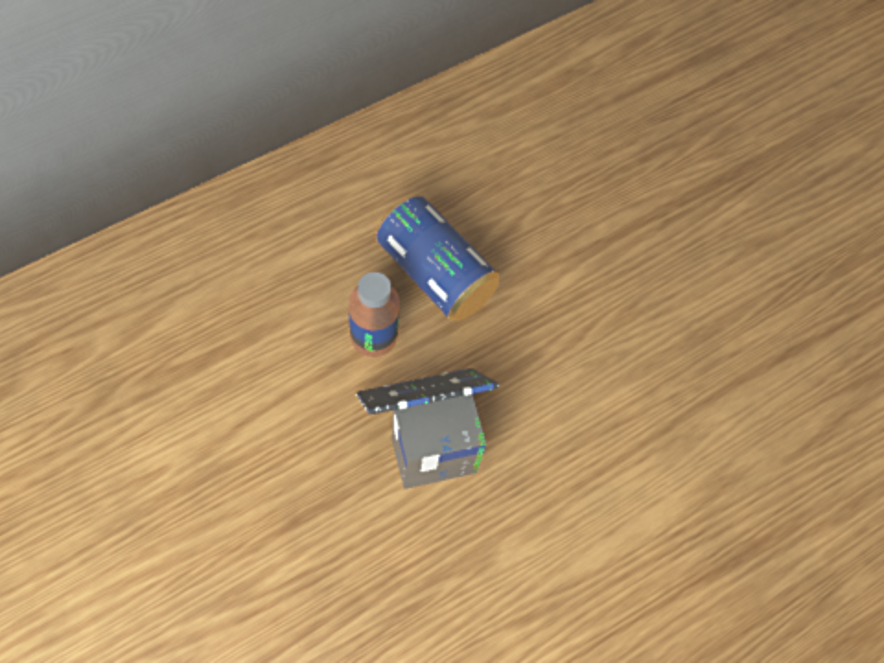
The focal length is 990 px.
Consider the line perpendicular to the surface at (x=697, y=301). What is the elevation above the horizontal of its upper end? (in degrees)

90

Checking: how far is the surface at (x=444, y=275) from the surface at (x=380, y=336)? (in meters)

0.087

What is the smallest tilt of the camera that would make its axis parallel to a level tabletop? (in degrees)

64

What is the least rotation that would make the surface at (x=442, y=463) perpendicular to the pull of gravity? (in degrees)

89

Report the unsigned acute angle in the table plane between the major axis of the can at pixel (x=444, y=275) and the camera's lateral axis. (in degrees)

49

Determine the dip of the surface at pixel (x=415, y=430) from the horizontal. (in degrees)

0

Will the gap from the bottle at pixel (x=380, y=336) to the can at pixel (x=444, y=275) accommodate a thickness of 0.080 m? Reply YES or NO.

NO.

